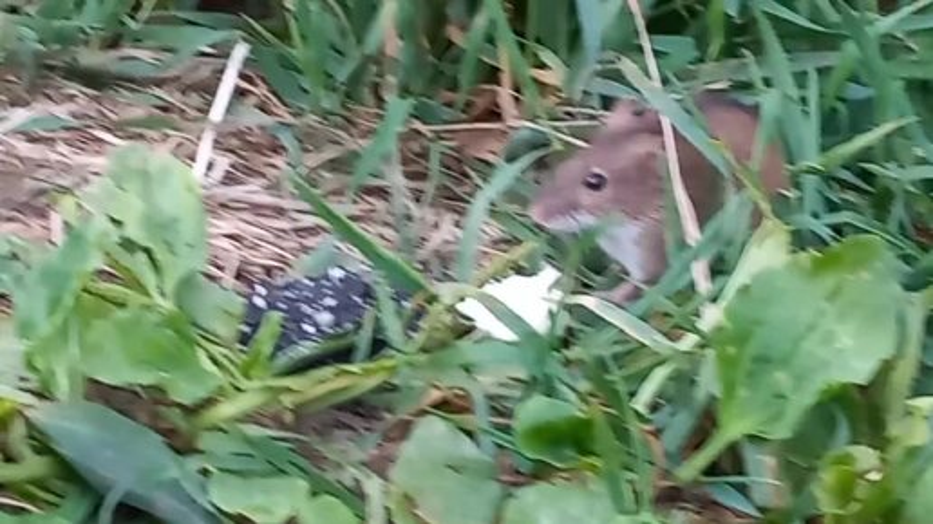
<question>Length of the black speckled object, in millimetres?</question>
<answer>49 millimetres</answer>
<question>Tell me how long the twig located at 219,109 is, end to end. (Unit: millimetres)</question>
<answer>48 millimetres</answer>
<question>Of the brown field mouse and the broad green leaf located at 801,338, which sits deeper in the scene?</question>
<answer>The brown field mouse</answer>
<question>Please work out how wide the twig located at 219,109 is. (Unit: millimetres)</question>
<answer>5 millimetres</answer>
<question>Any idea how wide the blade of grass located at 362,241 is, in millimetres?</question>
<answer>5 millimetres</answer>
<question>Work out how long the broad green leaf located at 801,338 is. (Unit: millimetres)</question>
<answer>80 millimetres</answer>
